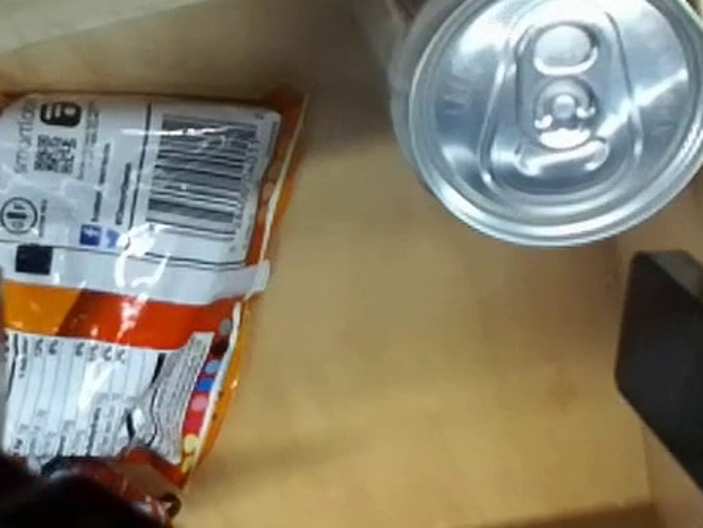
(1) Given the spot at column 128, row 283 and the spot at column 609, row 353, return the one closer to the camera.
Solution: the spot at column 128, row 283
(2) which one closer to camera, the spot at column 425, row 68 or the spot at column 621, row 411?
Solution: the spot at column 425, row 68
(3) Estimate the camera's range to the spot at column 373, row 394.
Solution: 36.1 centimetres
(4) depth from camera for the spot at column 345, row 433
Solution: 36.6 centimetres
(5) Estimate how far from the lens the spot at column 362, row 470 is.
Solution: 37.2 centimetres
